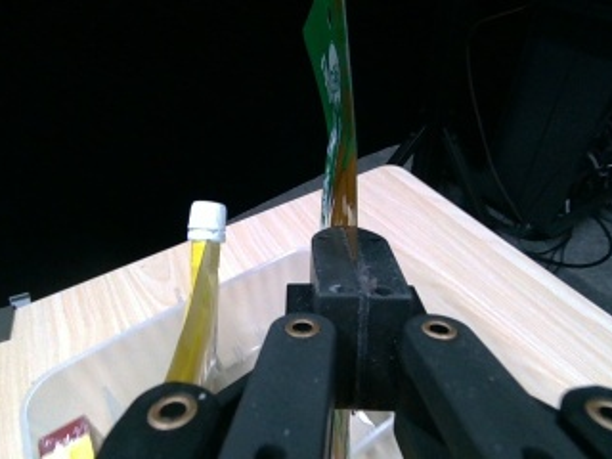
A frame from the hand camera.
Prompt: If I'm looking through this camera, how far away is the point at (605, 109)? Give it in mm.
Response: 1064

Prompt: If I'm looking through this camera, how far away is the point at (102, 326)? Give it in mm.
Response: 409

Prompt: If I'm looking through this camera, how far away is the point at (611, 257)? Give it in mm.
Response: 1395

